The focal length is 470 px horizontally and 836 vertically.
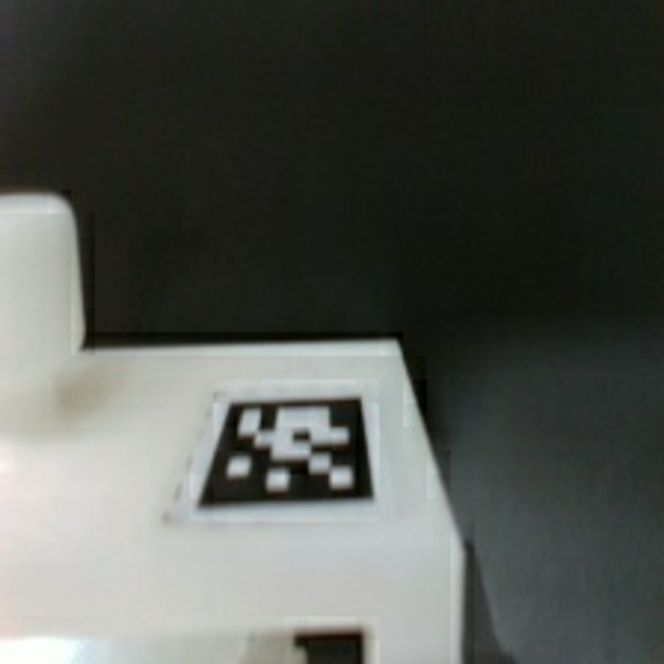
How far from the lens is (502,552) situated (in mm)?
95

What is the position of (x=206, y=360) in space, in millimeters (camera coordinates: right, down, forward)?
(-23, 3, 81)

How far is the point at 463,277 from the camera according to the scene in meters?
0.086

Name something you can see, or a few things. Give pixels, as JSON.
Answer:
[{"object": "marker", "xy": [297, 452]}, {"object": "white block", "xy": [31, 297]}]

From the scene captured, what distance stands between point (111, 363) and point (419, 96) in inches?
2.31

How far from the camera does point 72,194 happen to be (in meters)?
0.082

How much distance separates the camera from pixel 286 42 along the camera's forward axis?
7.9 centimetres

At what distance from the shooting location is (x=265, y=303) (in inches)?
3.38

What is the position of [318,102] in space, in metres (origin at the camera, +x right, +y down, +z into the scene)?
(-0.003, -0.022, 0.081)

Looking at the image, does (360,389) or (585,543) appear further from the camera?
(585,543)

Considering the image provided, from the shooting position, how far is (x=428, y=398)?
89 mm

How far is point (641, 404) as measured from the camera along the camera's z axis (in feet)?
0.296

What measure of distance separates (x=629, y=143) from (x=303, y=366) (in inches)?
2.41

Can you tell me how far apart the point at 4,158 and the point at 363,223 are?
0.206ft

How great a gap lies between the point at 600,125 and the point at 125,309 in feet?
0.283

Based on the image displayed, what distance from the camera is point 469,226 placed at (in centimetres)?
8.4
